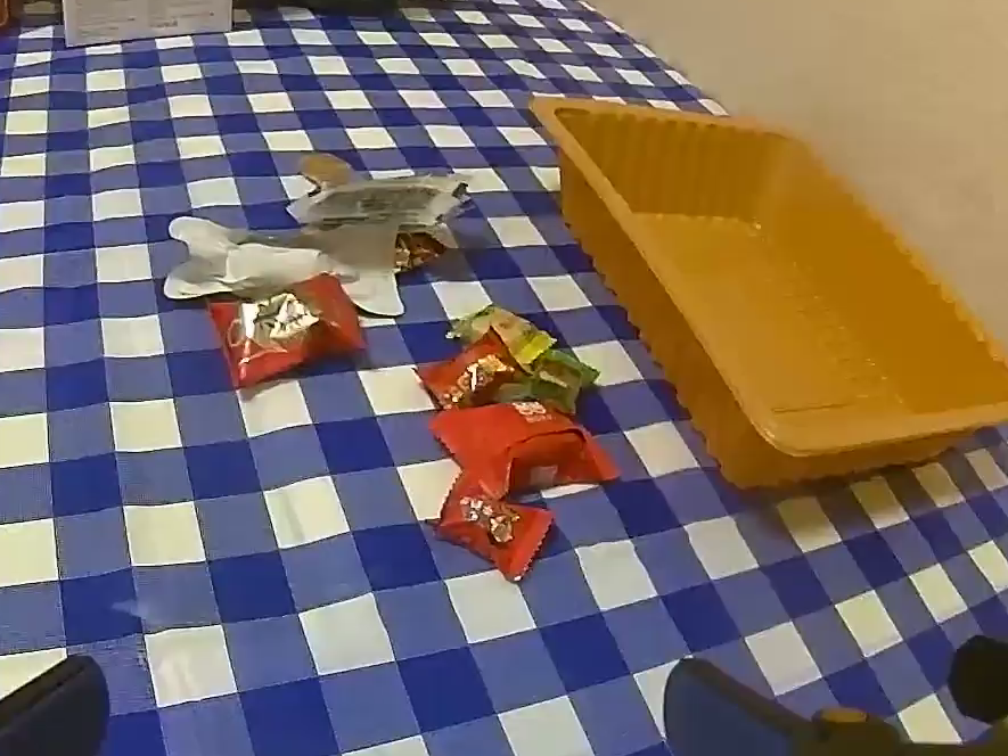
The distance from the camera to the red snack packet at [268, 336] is 366 millimeters.
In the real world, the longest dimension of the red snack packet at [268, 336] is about 62 millimeters.
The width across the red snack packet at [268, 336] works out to 33 millimeters.
